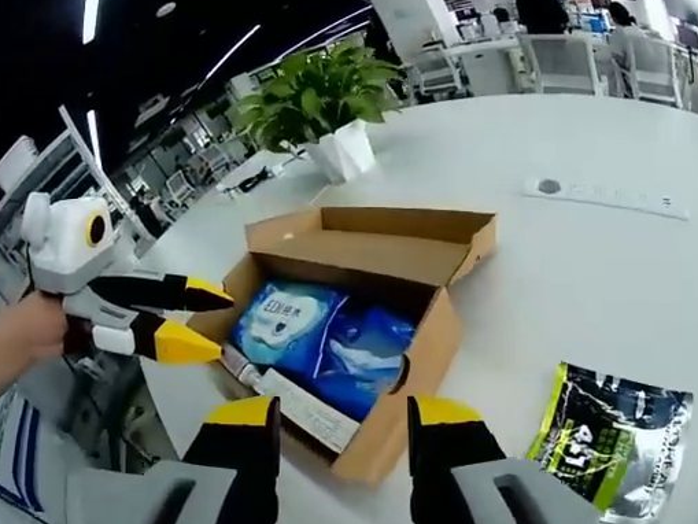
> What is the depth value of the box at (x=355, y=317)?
The box at (x=355, y=317) lies at roughly 28.2 cm from the camera.
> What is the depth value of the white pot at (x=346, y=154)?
The white pot at (x=346, y=154) lies at roughly 62.7 cm from the camera.
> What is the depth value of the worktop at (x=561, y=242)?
The worktop at (x=561, y=242) lies at roughly 28.2 cm from the camera.
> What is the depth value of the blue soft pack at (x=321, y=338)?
The blue soft pack at (x=321, y=338) lies at roughly 28.0 cm from the camera.
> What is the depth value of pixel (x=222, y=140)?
Pixel (x=222, y=140) lies at roughly 516.2 cm from the camera.
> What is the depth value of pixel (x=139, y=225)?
Pixel (x=139, y=225) lies at roughly 178.2 cm from the camera.
